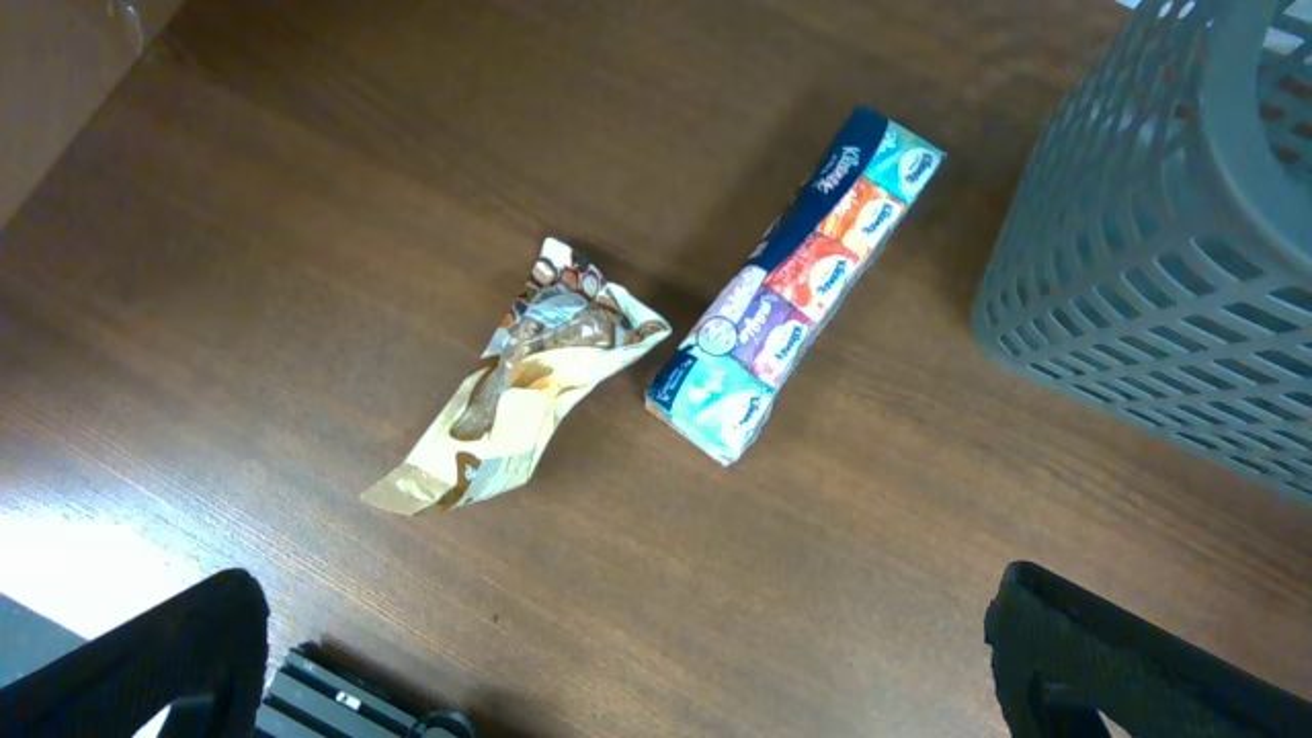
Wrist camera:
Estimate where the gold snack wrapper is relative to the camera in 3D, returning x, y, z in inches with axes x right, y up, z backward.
(-2.1, 1.0, -17.0)
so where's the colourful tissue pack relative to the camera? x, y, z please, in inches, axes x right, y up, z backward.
(1.6, -0.2, -16.6)
